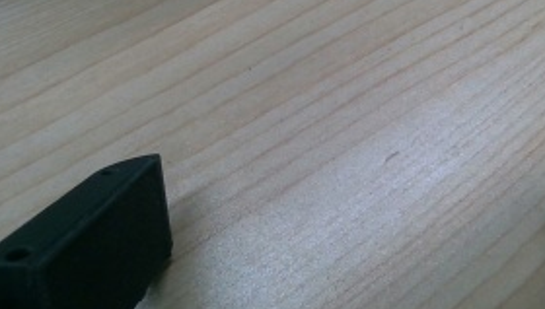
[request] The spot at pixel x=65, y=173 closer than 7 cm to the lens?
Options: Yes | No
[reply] No
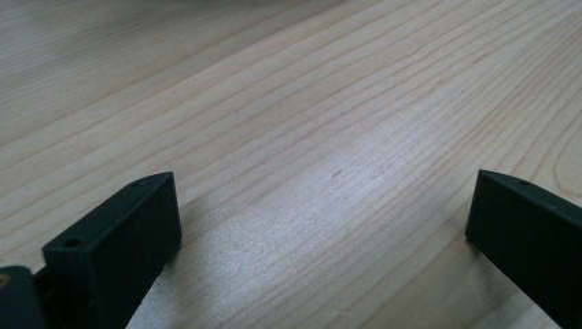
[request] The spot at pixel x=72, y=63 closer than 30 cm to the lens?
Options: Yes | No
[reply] Yes
